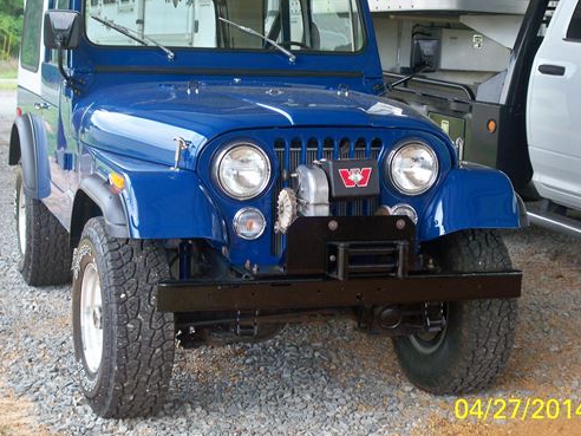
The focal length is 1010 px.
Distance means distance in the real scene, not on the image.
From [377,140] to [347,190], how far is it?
320 millimetres

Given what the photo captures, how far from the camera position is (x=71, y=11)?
15.3ft

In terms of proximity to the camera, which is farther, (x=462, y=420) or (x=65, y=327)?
(x=65, y=327)

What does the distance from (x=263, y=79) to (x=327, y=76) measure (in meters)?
0.36

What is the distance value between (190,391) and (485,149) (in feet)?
10.8

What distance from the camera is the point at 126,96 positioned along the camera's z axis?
464 cm

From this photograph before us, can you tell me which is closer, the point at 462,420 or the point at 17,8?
the point at 462,420

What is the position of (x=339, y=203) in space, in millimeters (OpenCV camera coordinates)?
(197, -57, 4044)

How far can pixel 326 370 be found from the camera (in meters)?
4.80

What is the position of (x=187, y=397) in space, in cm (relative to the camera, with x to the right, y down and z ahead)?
(-45, 78, 440)

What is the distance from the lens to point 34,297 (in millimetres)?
5922

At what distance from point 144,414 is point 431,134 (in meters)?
1.65

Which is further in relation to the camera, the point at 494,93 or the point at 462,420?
the point at 494,93

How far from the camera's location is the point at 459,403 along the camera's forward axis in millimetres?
4460

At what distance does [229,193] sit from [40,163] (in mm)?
2099

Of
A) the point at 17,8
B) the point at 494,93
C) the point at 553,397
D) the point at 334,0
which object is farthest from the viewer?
the point at 17,8

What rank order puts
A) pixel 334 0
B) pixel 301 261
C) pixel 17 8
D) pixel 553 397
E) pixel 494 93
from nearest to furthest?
pixel 301 261
pixel 553 397
pixel 334 0
pixel 494 93
pixel 17 8

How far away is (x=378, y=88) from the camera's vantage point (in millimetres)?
5342

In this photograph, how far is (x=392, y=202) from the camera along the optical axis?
163 inches

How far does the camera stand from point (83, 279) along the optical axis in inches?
173

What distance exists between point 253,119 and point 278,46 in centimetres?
137

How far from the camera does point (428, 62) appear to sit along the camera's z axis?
16.4ft

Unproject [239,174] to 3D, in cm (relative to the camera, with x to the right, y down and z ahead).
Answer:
(-20, -17, 390)
